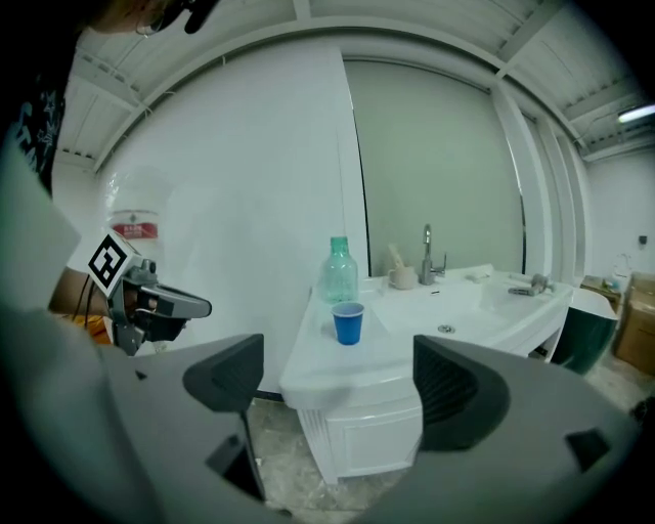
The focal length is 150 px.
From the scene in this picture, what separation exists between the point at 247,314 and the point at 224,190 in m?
0.673

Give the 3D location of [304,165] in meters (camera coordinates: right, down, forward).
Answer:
(-0.123, -0.445, 0.657)

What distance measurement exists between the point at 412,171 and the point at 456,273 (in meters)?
0.611

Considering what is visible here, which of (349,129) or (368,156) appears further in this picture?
(368,156)

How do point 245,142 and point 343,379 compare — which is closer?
point 343,379

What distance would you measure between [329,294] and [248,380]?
0.523m

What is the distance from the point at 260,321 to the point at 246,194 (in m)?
0.655

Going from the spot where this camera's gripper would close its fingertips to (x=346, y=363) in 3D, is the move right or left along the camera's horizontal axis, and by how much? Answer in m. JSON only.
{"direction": "right", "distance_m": 0.035}

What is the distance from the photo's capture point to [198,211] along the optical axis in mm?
705

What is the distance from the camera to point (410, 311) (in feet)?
1.667

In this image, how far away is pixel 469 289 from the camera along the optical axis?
54.6 centimetres

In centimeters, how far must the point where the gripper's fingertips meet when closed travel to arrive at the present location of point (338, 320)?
21.4

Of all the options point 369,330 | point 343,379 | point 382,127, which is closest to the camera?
point 343,379

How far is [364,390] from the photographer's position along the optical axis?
0.172 metres

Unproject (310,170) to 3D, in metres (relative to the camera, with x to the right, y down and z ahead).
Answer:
(-0.093, -0.416, 0.658)

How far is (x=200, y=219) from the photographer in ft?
2.323

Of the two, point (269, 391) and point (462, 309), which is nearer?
point (462, 309)

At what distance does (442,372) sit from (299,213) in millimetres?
707

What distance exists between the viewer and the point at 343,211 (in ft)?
2.190

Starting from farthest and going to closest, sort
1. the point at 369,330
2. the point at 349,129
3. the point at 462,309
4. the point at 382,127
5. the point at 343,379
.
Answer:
1. the point at 382,127
2. the point at 349,129
3. the point at 462,309
4. the point at 369,330
5. the point at 343,379

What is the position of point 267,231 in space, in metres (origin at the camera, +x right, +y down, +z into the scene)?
(-0.297, -0.131, 0.692)

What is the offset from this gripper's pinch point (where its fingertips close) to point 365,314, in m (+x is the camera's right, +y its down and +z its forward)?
(0.115, 0.116, 0.343)

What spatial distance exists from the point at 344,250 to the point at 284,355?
26.28 inches

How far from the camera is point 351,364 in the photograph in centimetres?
23.4

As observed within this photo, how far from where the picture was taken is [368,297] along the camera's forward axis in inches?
23.19

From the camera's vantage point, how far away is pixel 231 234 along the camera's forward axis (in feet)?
2.312

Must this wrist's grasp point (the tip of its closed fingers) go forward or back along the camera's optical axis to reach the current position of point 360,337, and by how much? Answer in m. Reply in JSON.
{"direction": "forward", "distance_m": 0.226}
